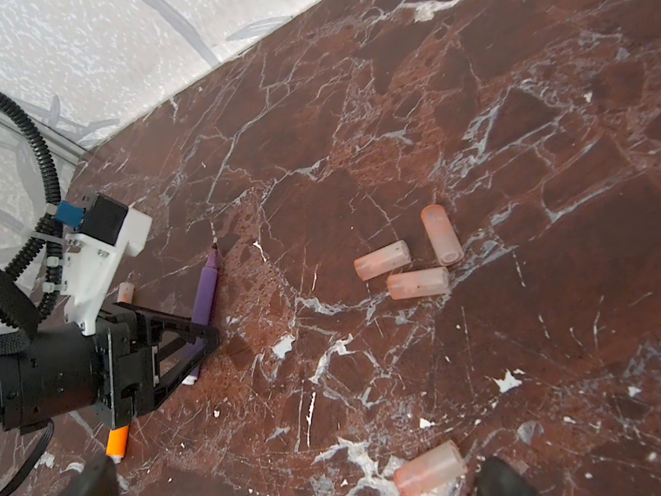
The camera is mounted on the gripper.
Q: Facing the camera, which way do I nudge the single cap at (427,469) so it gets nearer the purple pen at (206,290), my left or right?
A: right
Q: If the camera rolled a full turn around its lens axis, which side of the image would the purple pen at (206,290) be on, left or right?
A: left
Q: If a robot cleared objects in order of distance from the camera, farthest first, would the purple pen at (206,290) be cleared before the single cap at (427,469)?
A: yes
